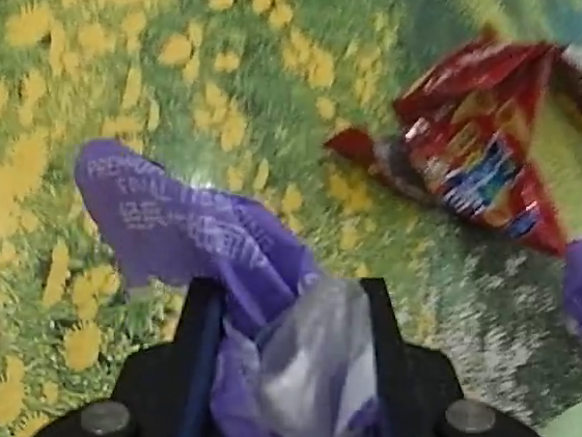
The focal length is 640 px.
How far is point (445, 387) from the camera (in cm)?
8.5
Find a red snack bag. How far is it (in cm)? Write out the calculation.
Location: (467, 116)
Edges: (442, 206), (508, 43)
Apparent size = sqrt((508 - 442)**2 + (206 - 43)**2) = 176 px
Physical size ~ 6.4 cm
Depth = focal length * physical size / apparent size = 640 * 6.4 / 176 = 23.3 cm
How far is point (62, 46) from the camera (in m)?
0.26
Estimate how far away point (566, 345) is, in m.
0.21
